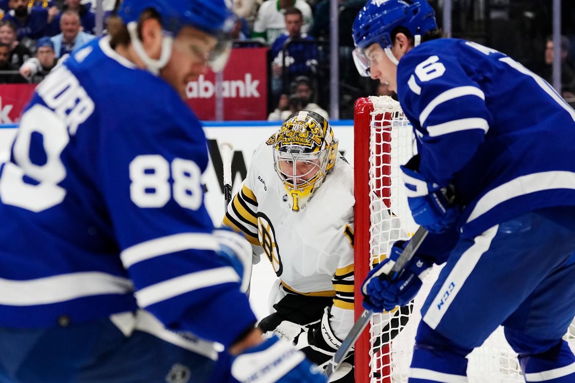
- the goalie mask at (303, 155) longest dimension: 1.0 feet.
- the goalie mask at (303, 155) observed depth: 11.1 feet.
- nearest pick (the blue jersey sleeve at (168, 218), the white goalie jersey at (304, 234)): The blue jersey sleeve.
